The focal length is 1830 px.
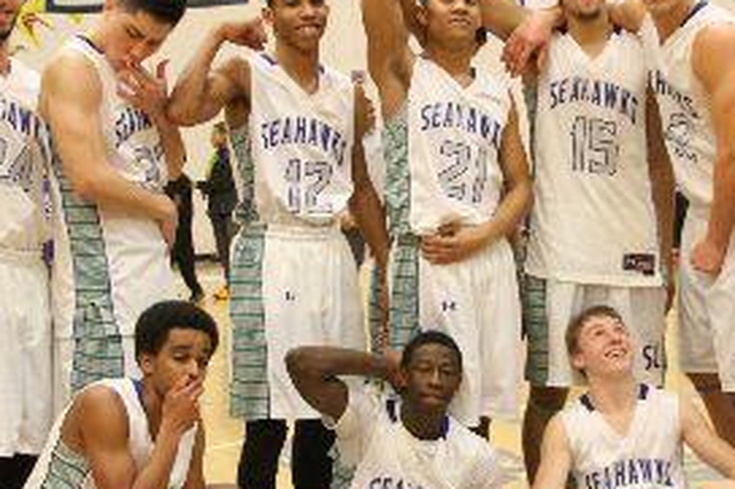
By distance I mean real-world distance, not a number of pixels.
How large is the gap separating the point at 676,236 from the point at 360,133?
1.32 metres

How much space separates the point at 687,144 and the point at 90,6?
11684mm

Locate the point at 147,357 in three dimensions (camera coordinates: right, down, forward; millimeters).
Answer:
(-539, 279, 4553)

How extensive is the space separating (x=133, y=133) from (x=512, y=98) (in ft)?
3.78

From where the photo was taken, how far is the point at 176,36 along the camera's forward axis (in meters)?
18.2

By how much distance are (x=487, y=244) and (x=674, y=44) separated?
802 mm

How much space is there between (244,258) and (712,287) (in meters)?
1.37

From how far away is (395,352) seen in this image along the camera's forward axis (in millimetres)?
5259

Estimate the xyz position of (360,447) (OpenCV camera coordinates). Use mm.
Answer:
(-18, 568, 5139)

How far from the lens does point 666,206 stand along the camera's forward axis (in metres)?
5.54

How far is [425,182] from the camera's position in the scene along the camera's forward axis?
5.34m

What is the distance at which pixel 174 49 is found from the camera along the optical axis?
60.0 ft

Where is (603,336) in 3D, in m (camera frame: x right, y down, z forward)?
(0.66, 0.26, 5.09)

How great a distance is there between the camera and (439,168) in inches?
210

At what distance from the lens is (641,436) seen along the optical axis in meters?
5.05

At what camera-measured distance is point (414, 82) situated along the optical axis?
5418 mm

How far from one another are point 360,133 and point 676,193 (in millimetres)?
1031

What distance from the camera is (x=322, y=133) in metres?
5.36
